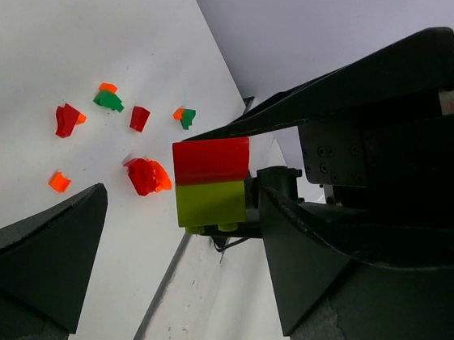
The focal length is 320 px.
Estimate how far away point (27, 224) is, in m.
0.094
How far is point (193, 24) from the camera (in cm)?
60.8
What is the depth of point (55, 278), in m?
0.096
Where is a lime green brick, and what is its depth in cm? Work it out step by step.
Position in the image: (217, 203)
Endpoints: (177, 210), (245, 204)
Apparent size = sqrt((245 - 177)^2 + (210 - 204)^2) = 68 px
True size: about 3.2 cm
Depth = focal length * true size / apparent size = 320 * 3.2 / 68 = 15.1 cm
